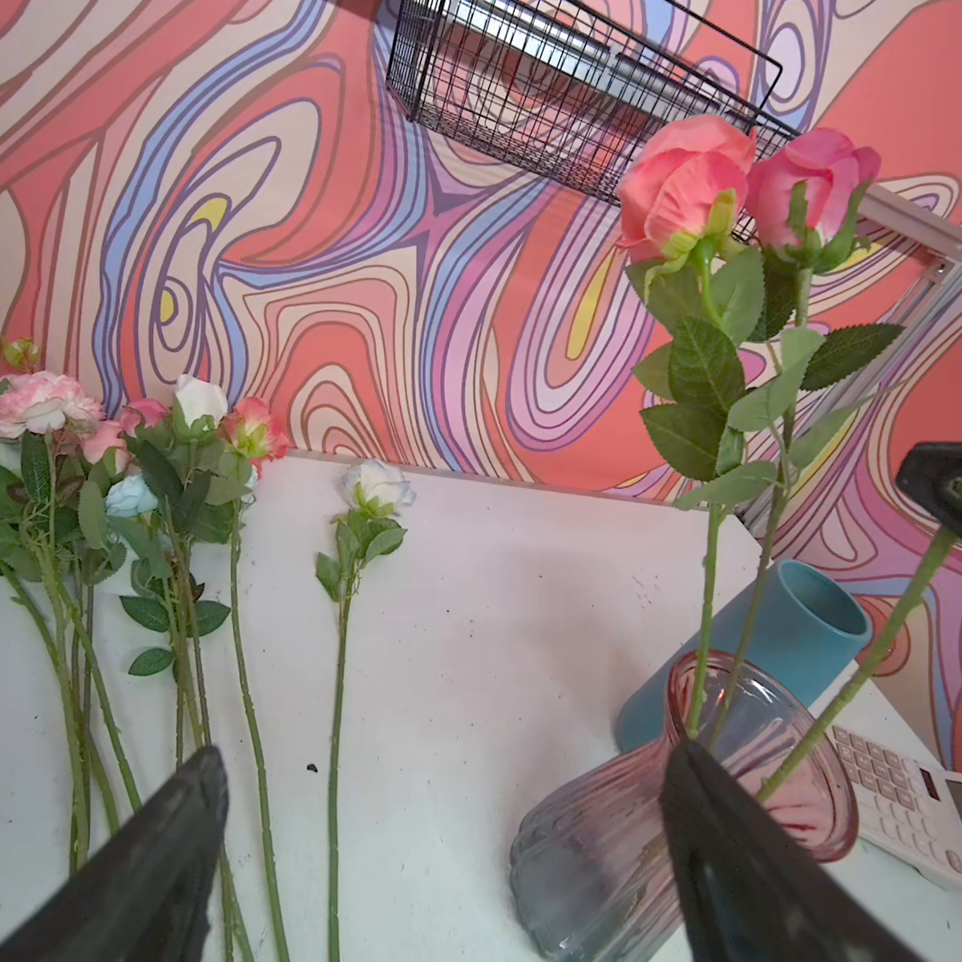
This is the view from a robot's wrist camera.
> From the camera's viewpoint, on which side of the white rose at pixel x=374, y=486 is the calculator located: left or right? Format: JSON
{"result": "right"}
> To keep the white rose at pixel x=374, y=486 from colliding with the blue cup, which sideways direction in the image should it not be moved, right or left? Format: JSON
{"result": "right"}
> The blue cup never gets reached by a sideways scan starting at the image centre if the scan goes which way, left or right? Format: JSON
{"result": "left"}
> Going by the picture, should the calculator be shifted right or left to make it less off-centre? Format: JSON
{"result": "left"}
